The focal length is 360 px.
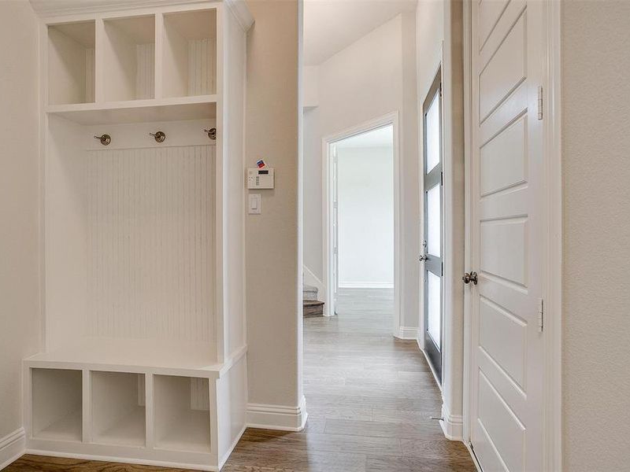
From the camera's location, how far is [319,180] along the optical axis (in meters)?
4.63

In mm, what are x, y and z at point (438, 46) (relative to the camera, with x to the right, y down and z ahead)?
(823, -1262, 2358)

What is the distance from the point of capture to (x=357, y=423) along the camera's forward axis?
198cm

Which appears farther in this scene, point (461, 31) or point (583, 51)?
point (461, 31)

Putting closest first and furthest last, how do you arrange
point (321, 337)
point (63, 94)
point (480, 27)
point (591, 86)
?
point (591, 86)
point (480, 27)
point (63, 94)
point (321, 337)

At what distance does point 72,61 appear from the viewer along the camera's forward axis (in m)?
2.02

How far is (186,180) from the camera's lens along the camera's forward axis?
6.55ft

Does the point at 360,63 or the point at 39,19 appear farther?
the point at 360,63

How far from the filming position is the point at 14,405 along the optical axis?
5.65 feet

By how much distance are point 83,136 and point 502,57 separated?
216 centimetres

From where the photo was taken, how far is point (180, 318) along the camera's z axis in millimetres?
2029

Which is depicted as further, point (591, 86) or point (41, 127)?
point (41, 127)

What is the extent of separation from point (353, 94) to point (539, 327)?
3608mm

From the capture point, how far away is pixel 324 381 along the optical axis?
2534mm

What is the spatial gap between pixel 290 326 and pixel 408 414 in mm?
882

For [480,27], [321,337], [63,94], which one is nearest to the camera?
[480,27]

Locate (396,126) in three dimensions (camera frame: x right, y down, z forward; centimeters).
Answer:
(82, -111, 357)

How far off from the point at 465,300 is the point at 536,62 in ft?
3.67

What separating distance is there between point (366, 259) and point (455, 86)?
17.8ft

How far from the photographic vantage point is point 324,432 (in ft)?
6.25

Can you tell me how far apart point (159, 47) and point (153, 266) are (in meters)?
1.14

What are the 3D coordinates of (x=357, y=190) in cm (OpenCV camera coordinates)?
(86, -90, 711)

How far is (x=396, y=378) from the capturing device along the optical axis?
2.57 m
